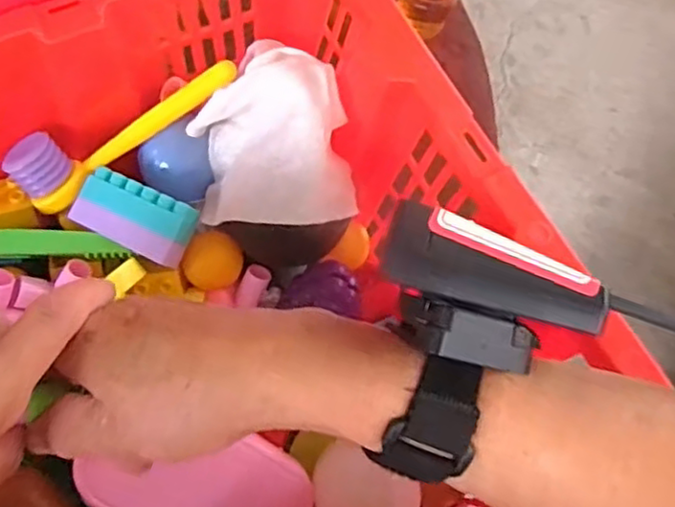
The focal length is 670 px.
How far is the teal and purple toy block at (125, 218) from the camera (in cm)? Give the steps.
Edge pixels: (78, 191), (190, 242)
True span ≈ 7.4 cm
Span in the image = √((190 − 78)² + (242 − 191)²) = 123 px
Depth = focal length × true span / span in the image = 670 × 7.4 / 123 = 40.3 cm
